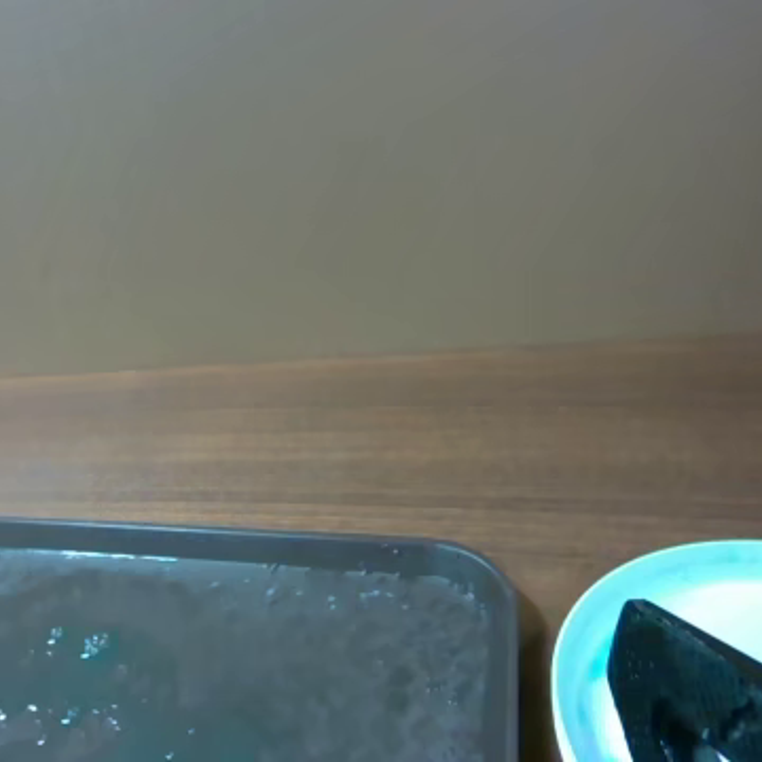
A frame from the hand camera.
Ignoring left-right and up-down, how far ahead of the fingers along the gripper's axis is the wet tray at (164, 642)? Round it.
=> 19 cm
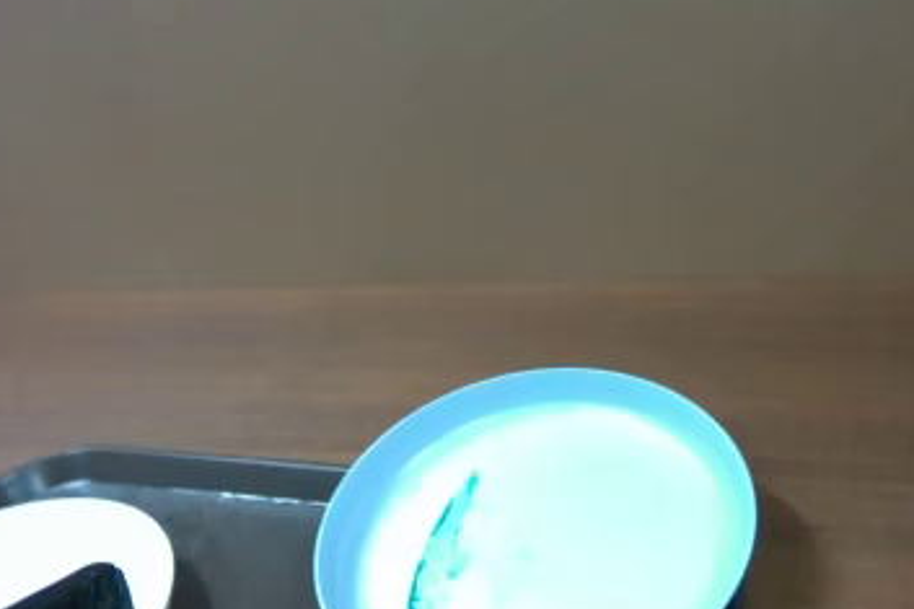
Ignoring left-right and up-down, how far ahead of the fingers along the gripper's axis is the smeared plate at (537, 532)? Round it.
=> 22 cm
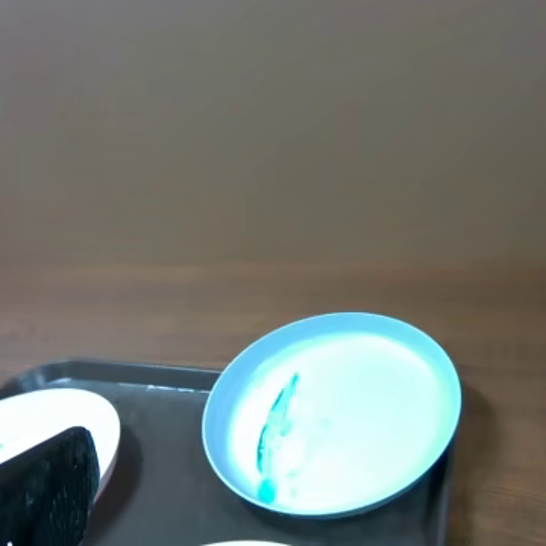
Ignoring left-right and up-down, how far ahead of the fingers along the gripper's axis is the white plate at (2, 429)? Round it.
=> 23 cm
